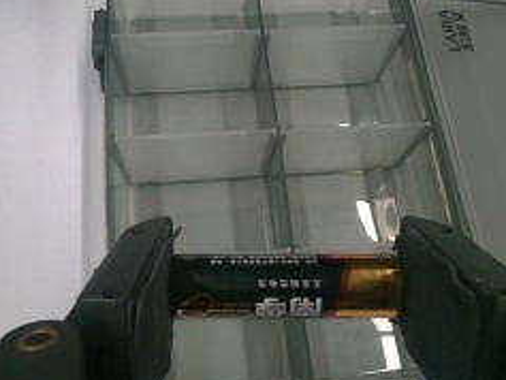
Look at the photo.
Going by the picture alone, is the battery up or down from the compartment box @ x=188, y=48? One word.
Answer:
Down.
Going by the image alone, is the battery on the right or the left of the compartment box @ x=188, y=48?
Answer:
Right.
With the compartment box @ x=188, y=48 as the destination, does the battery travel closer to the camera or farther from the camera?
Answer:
Farther.
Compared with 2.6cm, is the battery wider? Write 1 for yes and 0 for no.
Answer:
0
